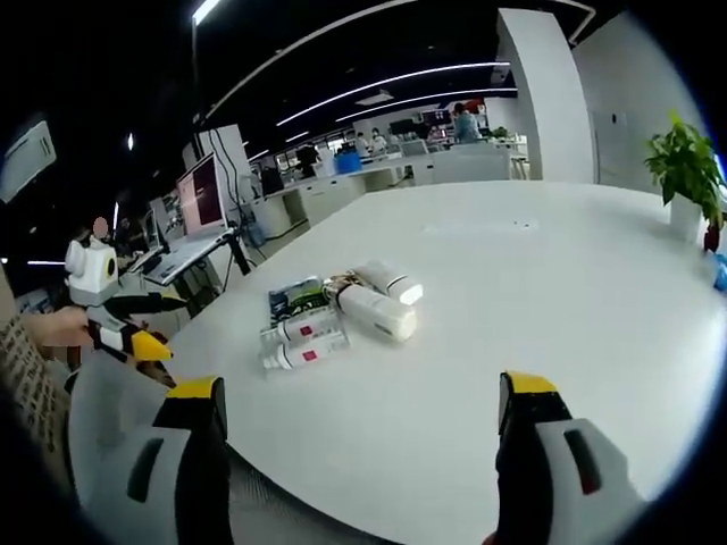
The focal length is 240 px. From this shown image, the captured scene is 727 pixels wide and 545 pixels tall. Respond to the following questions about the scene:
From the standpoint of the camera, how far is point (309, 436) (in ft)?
0.636

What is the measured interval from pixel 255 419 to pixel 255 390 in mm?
49

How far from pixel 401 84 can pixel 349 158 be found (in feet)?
11.201

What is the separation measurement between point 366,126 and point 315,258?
217.43 inches

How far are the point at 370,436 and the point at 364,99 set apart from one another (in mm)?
5929

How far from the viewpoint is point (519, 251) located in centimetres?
37.9

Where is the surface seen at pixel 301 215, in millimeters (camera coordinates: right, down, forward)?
(-1008, -942, 3845)

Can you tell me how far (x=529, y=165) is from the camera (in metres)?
2.087

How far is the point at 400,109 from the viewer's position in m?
4.673

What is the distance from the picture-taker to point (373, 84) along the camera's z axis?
371.2 centimetres

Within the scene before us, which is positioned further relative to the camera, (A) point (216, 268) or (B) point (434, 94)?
(B) point (434, 94)

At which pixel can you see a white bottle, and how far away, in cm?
(375, 311), 29.3 cm

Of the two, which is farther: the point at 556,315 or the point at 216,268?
the point at 216,268

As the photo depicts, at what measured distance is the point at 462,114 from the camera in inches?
123.58

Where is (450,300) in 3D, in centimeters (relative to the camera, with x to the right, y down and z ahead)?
(12.7, 4.2, 32.7)

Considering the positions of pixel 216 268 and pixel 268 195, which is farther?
pixel 268 195

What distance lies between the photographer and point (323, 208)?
295.8 cm

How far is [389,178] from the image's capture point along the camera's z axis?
11.627 ft
